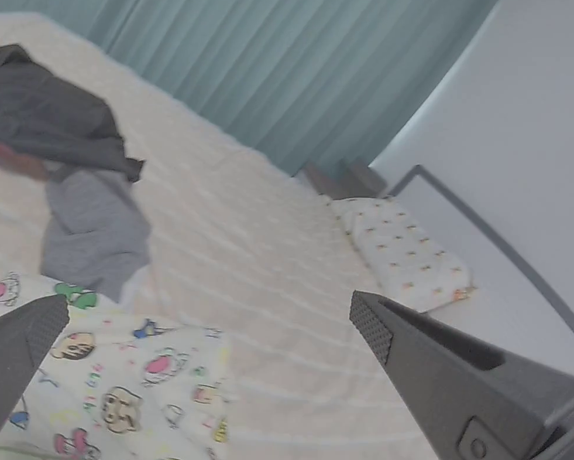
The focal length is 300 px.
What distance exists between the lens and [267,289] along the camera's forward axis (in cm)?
67.3

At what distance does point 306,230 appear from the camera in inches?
43.97

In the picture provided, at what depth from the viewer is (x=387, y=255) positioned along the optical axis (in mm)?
1265

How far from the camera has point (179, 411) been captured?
1.046 feet

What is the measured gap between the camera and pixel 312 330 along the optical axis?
2.271 ft

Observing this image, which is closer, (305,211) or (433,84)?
(305,211)

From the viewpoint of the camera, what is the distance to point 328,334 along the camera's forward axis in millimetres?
726

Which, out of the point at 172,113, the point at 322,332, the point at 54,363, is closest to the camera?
the point at 54,363

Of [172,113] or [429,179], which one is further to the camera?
[429,179]

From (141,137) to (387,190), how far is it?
1439mm

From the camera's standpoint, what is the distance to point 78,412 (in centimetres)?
23.0

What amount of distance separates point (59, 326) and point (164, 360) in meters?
0.280

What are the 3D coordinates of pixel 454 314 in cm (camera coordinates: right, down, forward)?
(68.3, 36.0, 123.0)

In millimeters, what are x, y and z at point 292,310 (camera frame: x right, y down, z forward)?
(16, 178, 692)

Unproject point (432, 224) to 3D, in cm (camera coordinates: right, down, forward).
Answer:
(70.1, -0.5, 147.5)

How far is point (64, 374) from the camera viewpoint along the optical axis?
0.240 metres

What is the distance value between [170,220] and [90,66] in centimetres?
69.1

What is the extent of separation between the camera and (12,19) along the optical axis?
1.861 ft

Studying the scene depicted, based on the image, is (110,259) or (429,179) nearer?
(110,259)

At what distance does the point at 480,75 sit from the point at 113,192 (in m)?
1.938

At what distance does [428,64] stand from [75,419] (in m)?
2.104

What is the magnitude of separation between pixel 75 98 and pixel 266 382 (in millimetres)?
586

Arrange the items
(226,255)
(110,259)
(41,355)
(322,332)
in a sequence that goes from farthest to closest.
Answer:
(322,332) → (226,255) → (110,259) → (41,355)
